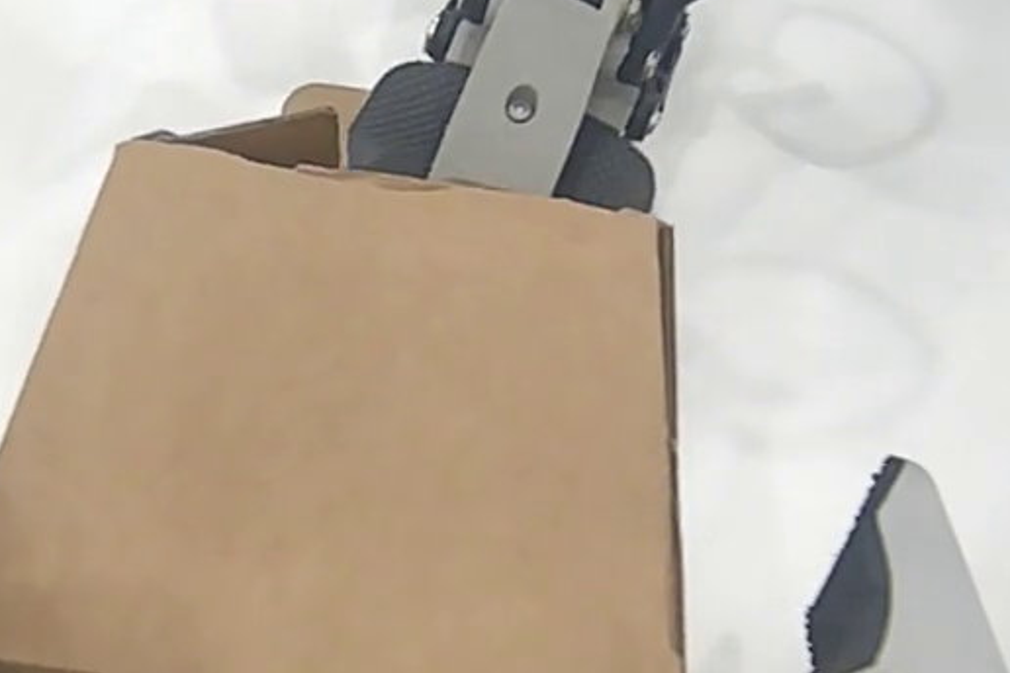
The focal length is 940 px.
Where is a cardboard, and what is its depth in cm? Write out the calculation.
Pixel: (327, 525)
Opposite edges: (23, 386), (681, 617)
Size in the image = √((681 - 23)² + (617 - 386)²) = 697 px
True size ≈ 8.3 cm
Distance = focal length × true size / size in the image = 940 × 8.3 / 697 = 11.2 cm
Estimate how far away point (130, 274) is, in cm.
12.3
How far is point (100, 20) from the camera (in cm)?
27.3
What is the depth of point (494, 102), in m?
0.16
